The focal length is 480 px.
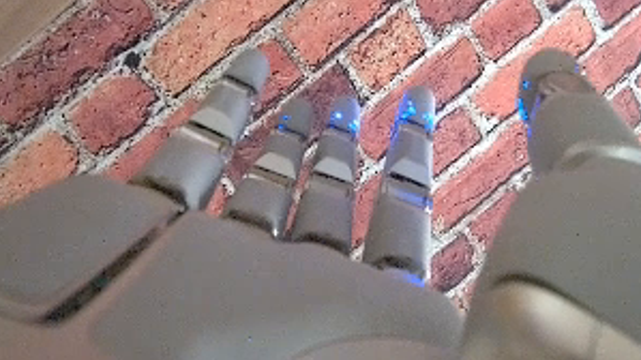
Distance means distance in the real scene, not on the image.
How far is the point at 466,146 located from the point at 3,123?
530mm

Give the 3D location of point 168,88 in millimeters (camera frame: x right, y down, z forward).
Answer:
(-168, -97, 546)

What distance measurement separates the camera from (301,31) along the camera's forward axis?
540 mm

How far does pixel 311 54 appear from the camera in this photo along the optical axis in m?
0.549

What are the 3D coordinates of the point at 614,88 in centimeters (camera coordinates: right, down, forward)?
(40.6, -11.6, 61.2)

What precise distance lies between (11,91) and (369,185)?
405 millimetres

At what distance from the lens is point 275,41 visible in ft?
1.775

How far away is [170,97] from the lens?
54.9cm

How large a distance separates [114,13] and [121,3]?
0.042 feet

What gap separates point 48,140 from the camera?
545mm

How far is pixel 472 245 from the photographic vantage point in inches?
25.58

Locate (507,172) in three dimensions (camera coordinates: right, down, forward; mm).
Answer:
(255, -11, 625)

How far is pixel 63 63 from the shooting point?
0.526 metres

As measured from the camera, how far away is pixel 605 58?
597 mm

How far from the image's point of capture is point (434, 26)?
0.555m
